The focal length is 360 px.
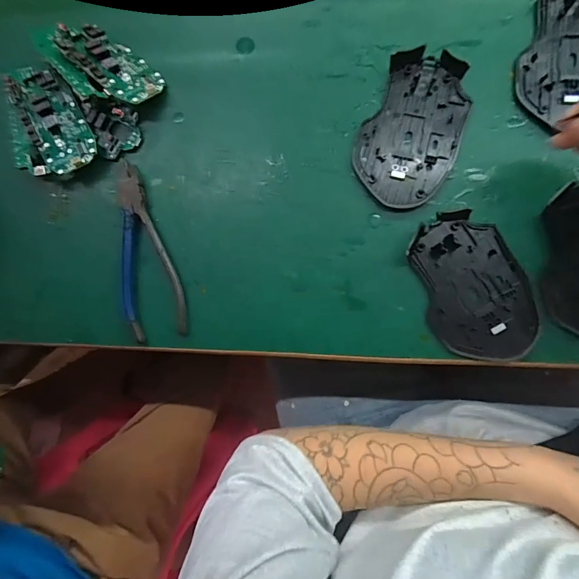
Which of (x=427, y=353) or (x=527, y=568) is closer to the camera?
(x=527, y=568)

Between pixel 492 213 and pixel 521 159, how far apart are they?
0.152 feet

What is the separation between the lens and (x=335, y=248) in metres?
0.287

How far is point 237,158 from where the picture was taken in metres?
0.297

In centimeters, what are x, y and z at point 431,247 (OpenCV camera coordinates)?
(10.8, -3.2, 27.4)

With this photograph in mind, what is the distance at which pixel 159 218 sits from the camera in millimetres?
301

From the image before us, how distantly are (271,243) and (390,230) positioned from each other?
3.73 inches

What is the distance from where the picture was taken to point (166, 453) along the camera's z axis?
562 millimetres

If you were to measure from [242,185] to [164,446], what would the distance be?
45.2cm

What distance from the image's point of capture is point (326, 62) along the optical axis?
0.292 m

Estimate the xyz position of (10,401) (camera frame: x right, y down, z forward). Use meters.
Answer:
(-0.489, 0.197, 0.629)

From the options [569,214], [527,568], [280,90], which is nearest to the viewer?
[527,568]

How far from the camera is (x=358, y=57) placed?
288mm

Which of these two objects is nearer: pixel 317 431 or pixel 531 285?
pixel 531 285

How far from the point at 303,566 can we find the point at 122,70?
38.6cm

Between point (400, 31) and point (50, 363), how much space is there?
540 mm

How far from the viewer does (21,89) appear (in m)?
0.296

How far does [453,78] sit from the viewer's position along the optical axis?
27.3 cm

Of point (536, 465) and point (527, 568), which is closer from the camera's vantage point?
point (527, 568)

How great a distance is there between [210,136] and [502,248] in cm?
24.7

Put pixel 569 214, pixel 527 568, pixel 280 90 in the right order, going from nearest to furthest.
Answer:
pixel 527 568, pixel 569 214, pixel 280 90

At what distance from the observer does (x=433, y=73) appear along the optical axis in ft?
0.901

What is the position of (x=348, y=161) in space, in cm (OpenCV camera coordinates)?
(4.7, -10.2, 28.5)
